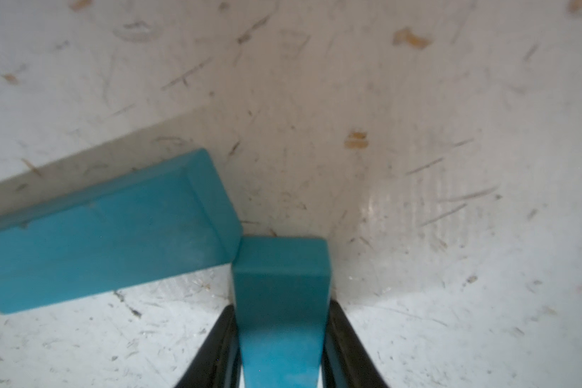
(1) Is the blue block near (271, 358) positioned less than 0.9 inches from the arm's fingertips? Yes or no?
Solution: yes
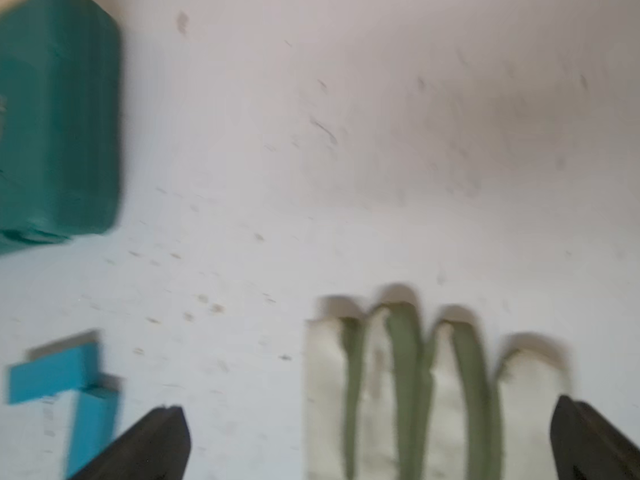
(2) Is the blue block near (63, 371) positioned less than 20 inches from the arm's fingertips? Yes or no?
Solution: yes
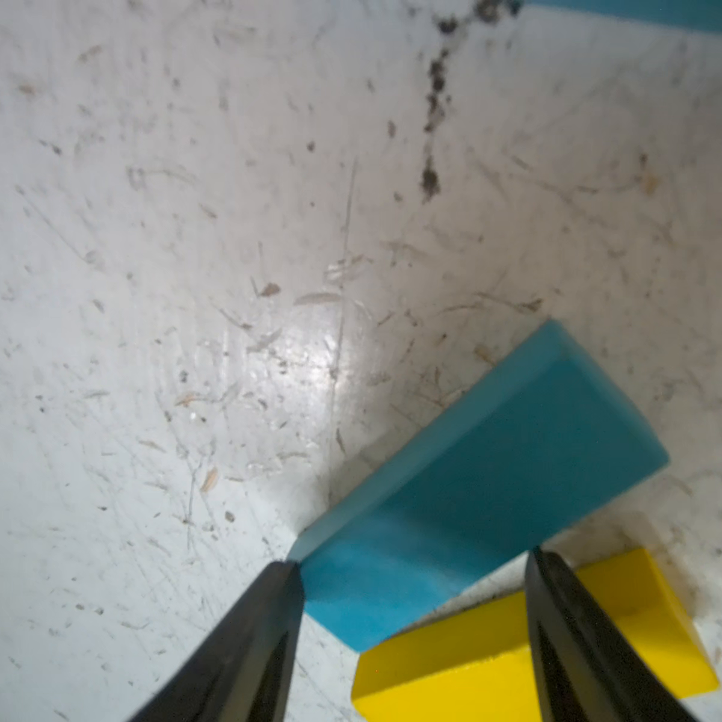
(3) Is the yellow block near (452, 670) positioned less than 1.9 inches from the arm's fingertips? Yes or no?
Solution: yes
